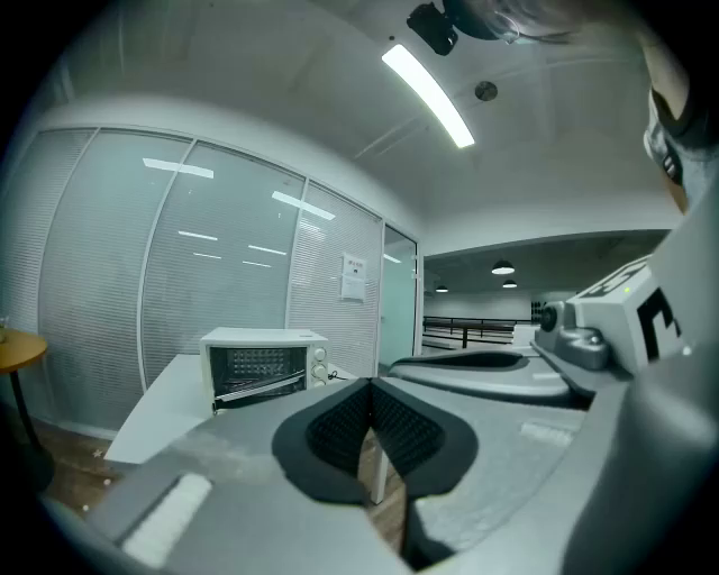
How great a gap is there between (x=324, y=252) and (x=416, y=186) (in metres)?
2.299

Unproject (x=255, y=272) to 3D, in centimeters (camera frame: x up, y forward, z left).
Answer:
(12.9, 111.7, 79.3)

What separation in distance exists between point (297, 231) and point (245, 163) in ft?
2.480

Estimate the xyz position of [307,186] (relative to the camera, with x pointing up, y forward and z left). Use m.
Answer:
(0.974, 1.410, 0.531)

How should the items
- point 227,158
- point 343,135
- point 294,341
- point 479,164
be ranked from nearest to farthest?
point 294,341
point 227,158
point 343,135
point 479,164

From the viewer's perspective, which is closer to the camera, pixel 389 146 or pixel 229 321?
pixel 229 321

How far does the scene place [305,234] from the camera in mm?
1392

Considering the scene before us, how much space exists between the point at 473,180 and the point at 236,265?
10.423 feet

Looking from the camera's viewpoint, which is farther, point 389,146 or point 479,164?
point 479,164

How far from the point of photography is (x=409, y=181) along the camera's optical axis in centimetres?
247.2

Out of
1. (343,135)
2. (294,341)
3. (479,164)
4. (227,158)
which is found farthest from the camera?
(479,164)

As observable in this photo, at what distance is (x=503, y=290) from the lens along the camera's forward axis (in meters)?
3.232

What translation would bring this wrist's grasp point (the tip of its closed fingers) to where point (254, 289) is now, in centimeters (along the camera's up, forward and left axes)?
(5.8, 99.6, 80.1)

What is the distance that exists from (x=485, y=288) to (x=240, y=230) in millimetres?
4492

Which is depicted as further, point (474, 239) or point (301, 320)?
point (474, 239)

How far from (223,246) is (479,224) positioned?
2.845 meters

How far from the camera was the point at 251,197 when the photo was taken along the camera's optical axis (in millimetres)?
1089

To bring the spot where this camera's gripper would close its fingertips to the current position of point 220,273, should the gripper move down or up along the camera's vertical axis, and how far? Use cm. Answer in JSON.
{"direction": "up", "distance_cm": 16.6}

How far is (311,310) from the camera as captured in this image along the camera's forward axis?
55.02 inches

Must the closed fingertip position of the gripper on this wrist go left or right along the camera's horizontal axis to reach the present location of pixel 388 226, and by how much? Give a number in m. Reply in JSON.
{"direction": "right", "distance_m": 0.320}

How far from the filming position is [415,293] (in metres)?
2.542

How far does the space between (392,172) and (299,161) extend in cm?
150.7

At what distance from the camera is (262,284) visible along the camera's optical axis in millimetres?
1146

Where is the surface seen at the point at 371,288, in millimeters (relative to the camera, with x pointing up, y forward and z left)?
(20, 1876, -87)

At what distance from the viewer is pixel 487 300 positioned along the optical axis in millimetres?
3510

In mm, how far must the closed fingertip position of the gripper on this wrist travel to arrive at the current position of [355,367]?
1742

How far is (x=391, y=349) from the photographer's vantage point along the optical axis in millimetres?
2113
